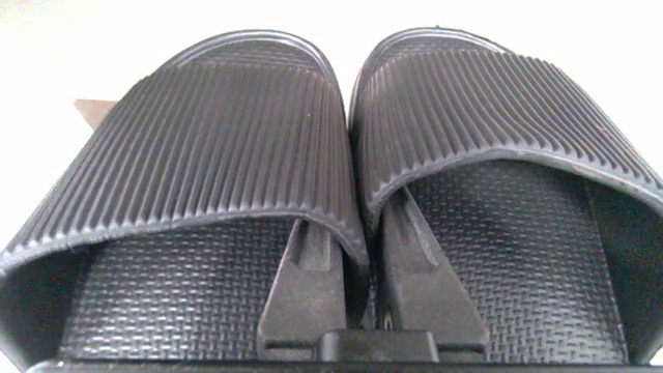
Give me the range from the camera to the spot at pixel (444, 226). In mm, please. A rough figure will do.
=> I'd say 127mm.
